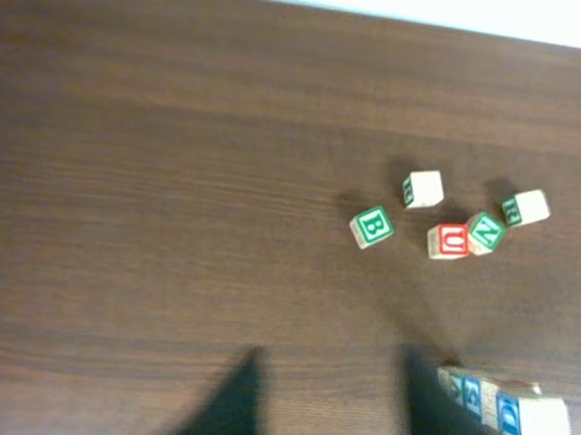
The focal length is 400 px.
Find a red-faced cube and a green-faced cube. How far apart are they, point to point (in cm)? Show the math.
Red-faced cube: at (449, 247), depth: about 39.1 cm
Green-faced cube: at (372, 227), depth: about 38.7 cm
Gap across the image: about 7.8 cm
Depth gap = 39.1 - 38.7 = 0.4 cm
Distance = sqrt(gap across the image^2 + depth gap^2) = sqrt(7.8^2 + 0.4^2) = 7.8 cm
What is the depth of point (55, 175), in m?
0.39
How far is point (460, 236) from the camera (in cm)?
39.4
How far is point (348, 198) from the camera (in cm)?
42.2
